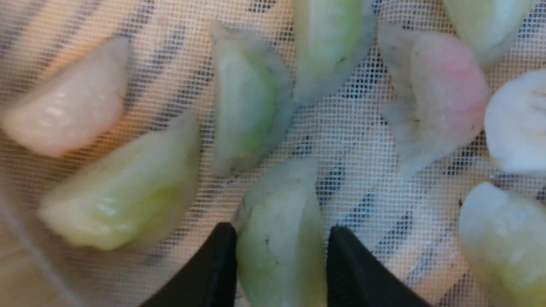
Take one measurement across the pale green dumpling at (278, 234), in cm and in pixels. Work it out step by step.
Actual size ≈ 2.4 cm
Opposite edges: (236, 238), (322, 231)
Size in pixels = √((322 − 236)² + (238 − 231)²) = 86 px
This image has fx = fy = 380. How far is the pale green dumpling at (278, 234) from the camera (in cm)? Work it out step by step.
Distance = focal length × actual size ÷ size in pixels = 380 × 2.4 ÷ 86 = 10.6 cm
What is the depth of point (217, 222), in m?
0.12
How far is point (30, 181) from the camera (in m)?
0.12
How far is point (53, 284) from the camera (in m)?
0.12
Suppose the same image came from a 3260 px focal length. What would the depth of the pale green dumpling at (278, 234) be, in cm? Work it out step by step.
Distance = focal length × actual size ÷ size in pixels = 3260 × 2.4 ÷ 86 = 91.0 cm
